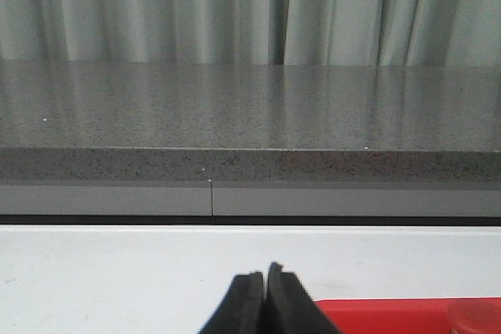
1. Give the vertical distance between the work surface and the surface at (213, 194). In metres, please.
0.037 meters
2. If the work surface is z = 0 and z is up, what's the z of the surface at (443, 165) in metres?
0.079 meters
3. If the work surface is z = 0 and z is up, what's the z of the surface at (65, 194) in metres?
0.036 meters
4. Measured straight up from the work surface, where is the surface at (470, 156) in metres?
0.091 meters
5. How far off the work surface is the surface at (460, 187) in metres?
0.049 meters
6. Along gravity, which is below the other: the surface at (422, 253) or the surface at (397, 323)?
The surface at (422, 253)
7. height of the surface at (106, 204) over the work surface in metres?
0.023 meters
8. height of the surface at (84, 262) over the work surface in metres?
0.000 meters
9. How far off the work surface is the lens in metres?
0.265 meters
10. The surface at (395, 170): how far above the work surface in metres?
0.073 meters
